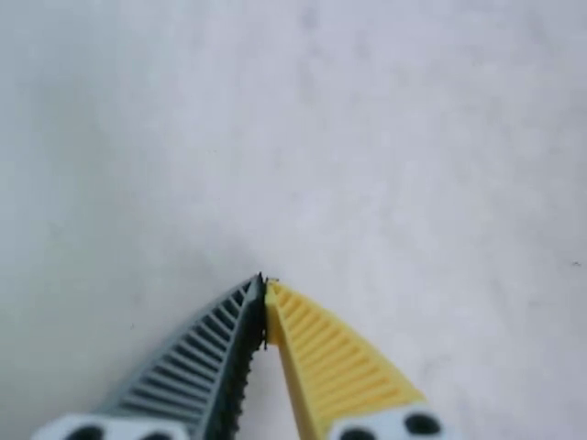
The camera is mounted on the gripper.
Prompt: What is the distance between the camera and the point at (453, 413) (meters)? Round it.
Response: 0.13 m

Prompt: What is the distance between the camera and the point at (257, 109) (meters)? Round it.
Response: 0.16 m

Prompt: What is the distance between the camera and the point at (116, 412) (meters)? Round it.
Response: 0.08 m

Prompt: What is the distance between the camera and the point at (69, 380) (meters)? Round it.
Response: 0.15 m

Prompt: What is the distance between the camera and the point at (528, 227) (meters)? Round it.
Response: 0.14 m

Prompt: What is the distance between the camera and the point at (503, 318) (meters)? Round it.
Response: 0.14 m

